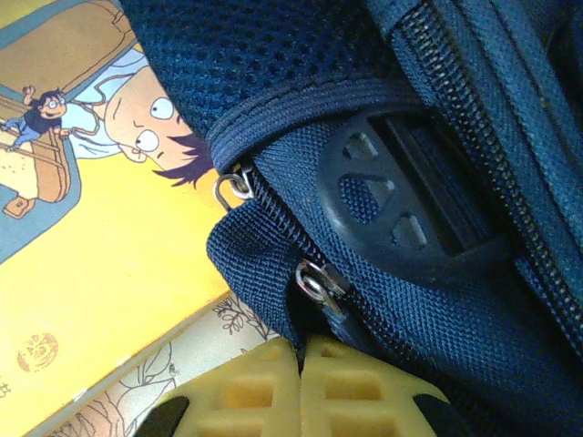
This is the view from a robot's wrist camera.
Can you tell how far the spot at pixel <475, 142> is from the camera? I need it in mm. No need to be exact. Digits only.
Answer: 63
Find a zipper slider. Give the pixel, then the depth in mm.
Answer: <321, 285>, 74 mm
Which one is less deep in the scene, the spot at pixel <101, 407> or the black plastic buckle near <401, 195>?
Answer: black plastic buckle near <401, 195>
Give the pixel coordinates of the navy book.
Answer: Not visible
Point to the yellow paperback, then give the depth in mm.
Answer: <92, 264>, 92 mm
